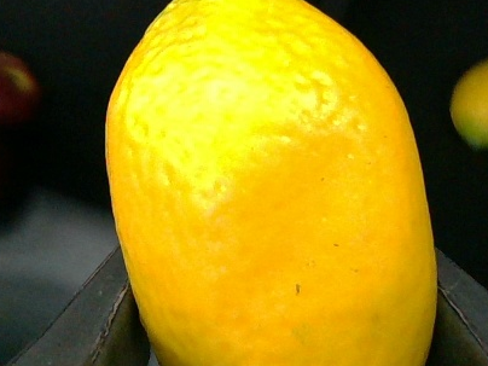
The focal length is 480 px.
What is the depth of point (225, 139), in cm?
6.5
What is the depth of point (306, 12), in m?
0.08
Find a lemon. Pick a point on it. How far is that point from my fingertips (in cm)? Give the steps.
Where the fingertips would meet: at (273, 238), depth ≈ 10.0 cm
Lemon: at (272, 198), depth ≈ 6.4 cm
Forward = object depth - fingertip depth = 6.4 - 10.0 = -3.6 cm
Right of the fingertips ≈ -0.3 cm
Down from the fingertips ≈ -1.3 cm
Total distance = sqrt(forward^2 + right^2 + down^2) = sqrt((-3.6)^2 + (-0.3)^2 + (-1.3)^2) = 3.8 cm
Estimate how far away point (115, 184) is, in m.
0.07
